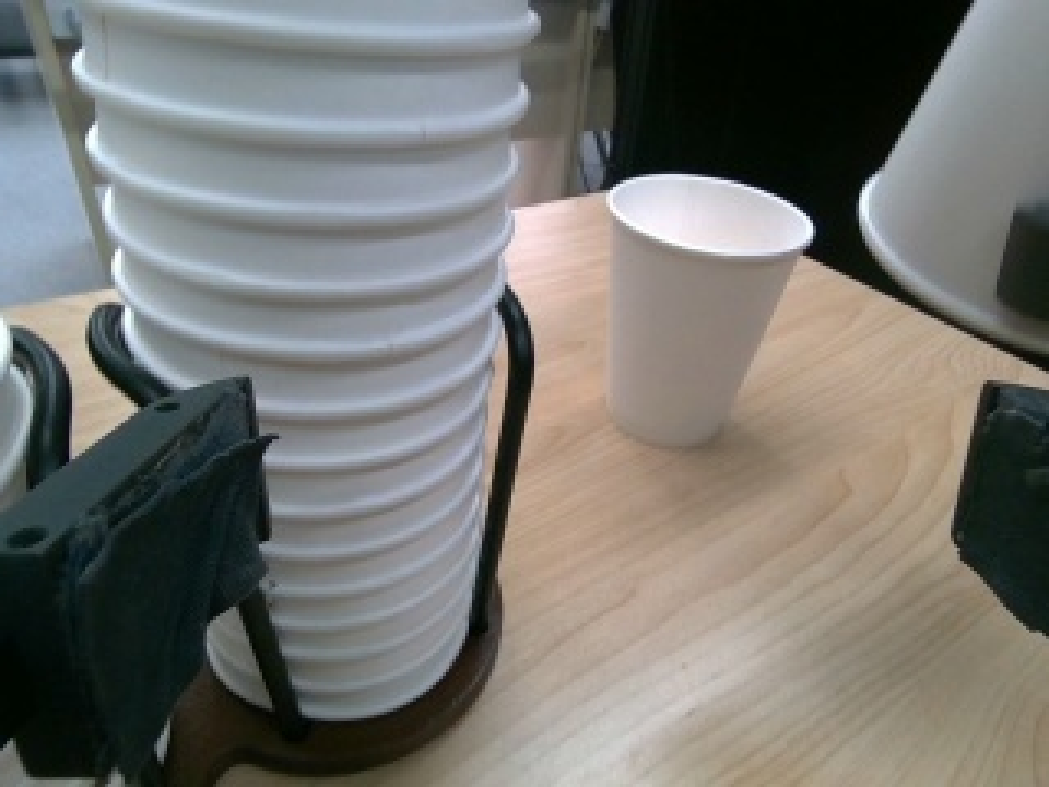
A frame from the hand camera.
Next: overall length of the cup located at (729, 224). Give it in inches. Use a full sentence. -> The physical length of the cup located at (729, 224) comes to roughly 4.9 in.
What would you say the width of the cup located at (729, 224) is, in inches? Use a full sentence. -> Measured across, the cup located at (729, 224) comes to 2.7 in.
